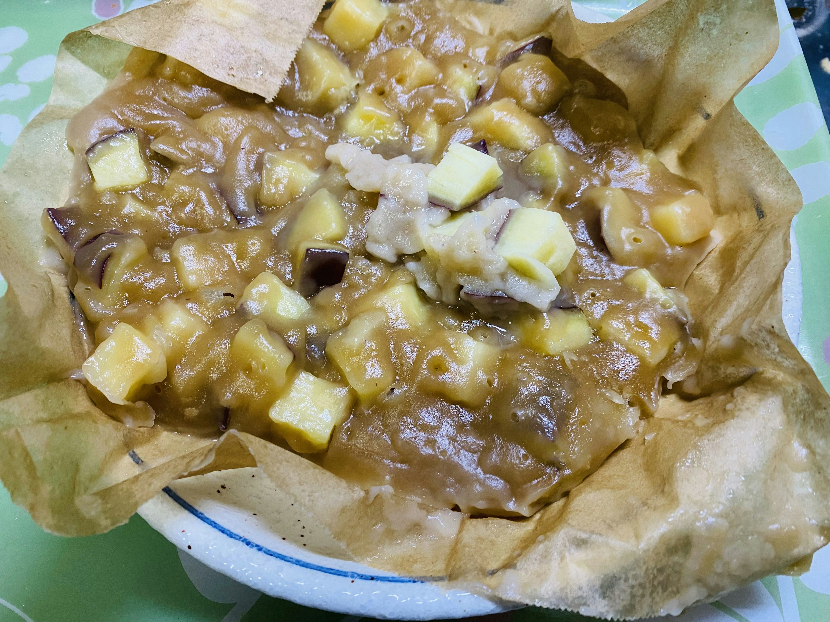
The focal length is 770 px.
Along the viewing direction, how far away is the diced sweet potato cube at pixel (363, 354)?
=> 16.6 cm
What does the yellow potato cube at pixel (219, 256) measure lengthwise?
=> 2.3 cm
